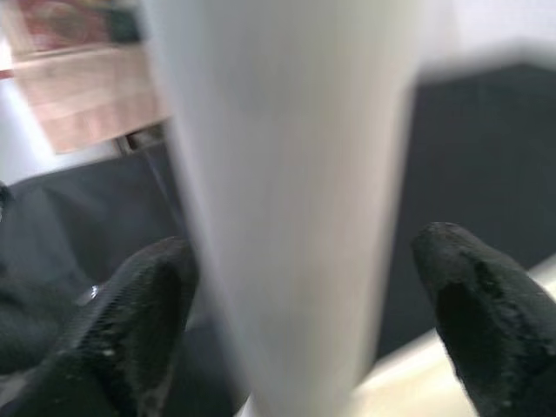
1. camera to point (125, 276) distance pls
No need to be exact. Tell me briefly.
Roughly 7 cm from the viewpoint.
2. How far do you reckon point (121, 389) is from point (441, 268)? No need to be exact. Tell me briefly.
The distance is about 7 cm.
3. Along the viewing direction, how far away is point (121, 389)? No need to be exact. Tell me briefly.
6 cm, roughly.
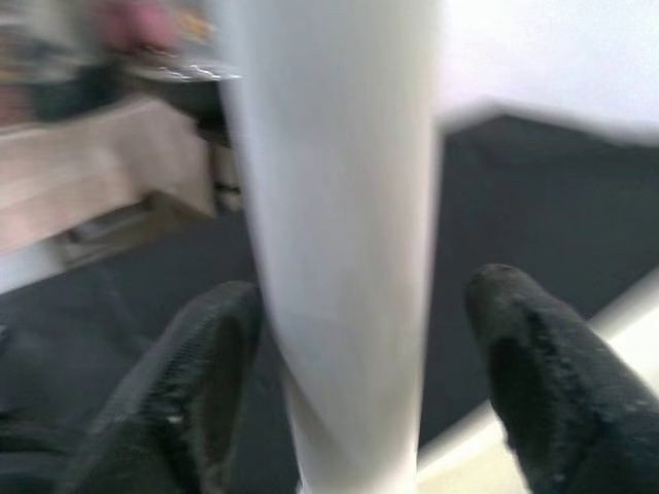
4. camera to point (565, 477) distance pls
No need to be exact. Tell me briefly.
Roughly 6 cm from the viewpoint.
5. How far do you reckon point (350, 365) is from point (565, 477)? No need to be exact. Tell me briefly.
The distance is about 4 cm.
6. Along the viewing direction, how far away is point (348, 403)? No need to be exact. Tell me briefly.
8 cm, roughly.
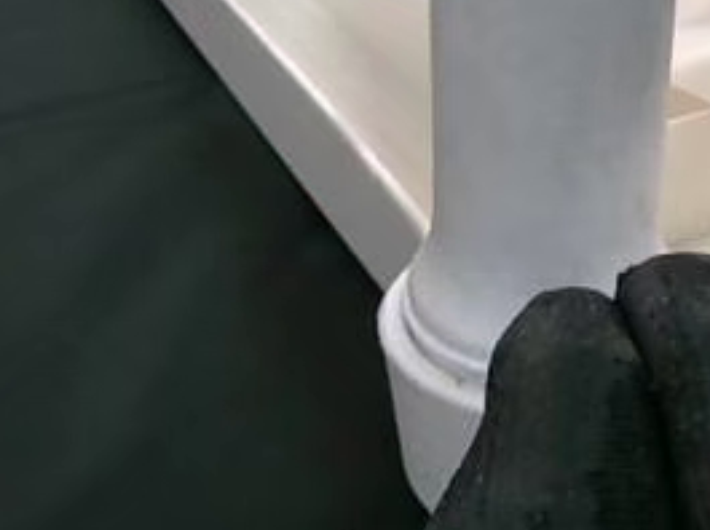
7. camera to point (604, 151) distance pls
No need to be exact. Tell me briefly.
Roughly 13 cm from the viewpoint.
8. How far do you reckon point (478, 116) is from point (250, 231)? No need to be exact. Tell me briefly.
The distance is about 13 cm.
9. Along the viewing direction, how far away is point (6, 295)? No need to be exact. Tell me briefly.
25 cm, roughly.
